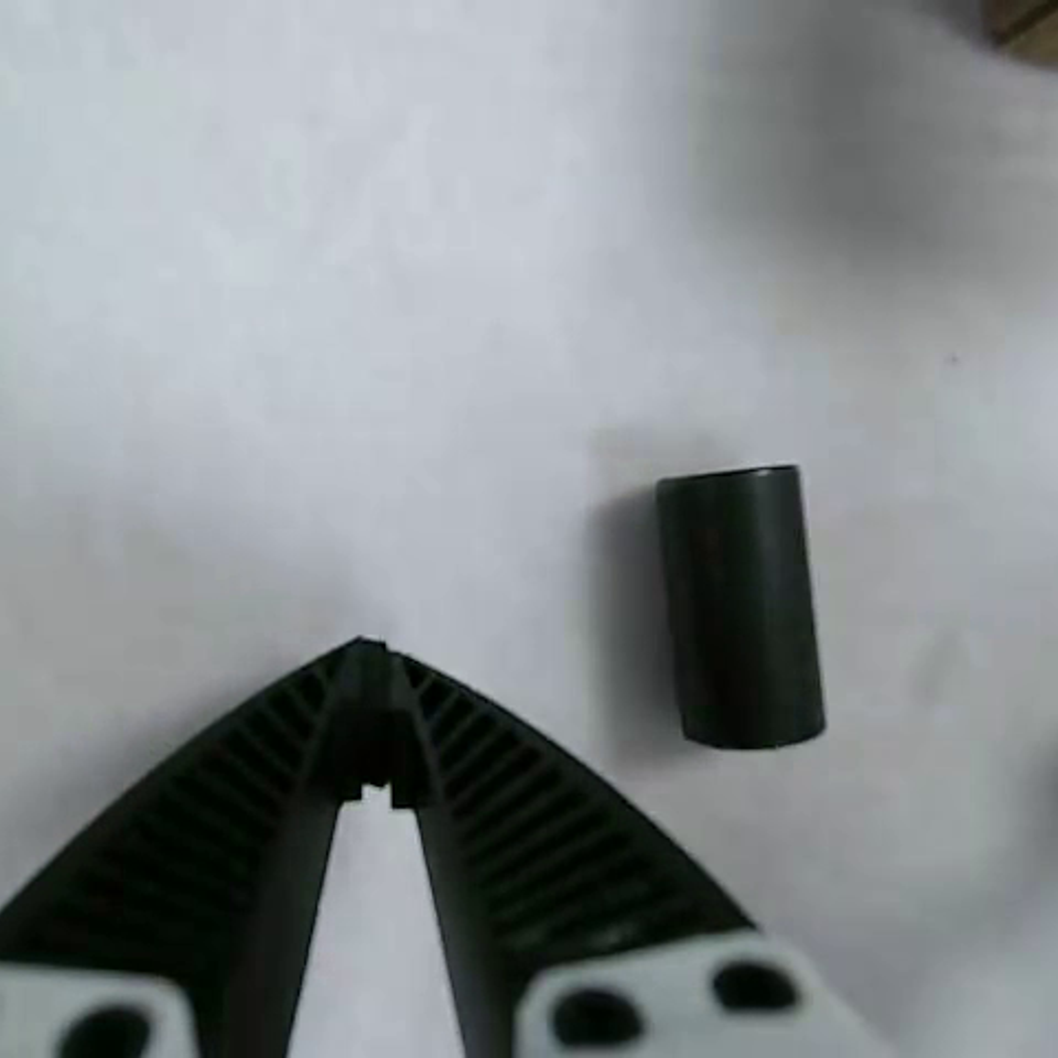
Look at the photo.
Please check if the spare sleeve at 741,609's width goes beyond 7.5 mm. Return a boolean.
True
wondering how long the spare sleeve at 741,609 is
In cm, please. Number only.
3.5
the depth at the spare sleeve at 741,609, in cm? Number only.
12.5
